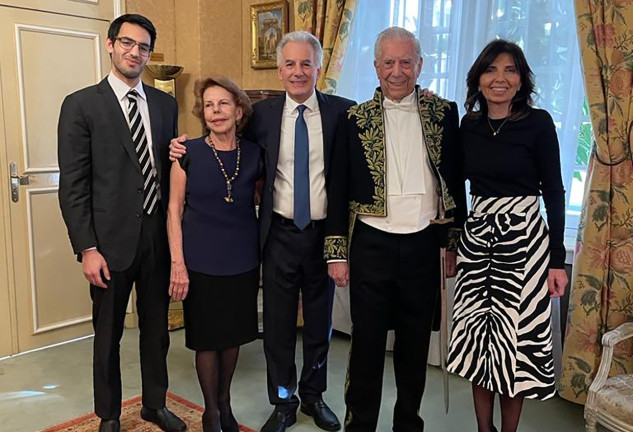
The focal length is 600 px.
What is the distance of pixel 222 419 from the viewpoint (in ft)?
7.61

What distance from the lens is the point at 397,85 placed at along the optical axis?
206 centimetres

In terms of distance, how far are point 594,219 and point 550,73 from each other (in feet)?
2.43

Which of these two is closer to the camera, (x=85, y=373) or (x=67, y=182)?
(x=67, y=182)

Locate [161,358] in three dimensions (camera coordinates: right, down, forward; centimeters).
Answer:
(-63, 58, 243)

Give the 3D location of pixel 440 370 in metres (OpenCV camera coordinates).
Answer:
(0.65, 0.81, 3.14)

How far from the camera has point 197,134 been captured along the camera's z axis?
402cm

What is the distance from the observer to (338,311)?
350 cm

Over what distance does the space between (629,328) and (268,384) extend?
1441mm

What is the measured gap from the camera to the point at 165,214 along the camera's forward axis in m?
2.34

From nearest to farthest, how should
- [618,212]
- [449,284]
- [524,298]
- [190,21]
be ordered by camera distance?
[524,298], [618,212], [449,284], [190,21]

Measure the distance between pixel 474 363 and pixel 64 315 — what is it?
8.30ft

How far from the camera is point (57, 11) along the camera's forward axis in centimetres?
330

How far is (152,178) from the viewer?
2.28 m

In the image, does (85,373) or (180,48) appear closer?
(85,373)

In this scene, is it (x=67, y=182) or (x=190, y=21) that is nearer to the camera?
(x=67, y=182)

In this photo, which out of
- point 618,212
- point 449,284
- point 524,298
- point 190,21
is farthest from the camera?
point 190,21

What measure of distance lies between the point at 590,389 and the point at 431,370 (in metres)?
1.05

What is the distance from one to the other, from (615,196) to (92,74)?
2.85 meters

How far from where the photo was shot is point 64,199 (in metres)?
2.15

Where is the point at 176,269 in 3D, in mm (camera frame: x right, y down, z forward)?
(-508, 194, 2164)

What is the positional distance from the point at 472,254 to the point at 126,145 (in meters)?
1.31

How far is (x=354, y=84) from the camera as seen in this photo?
11.6ft
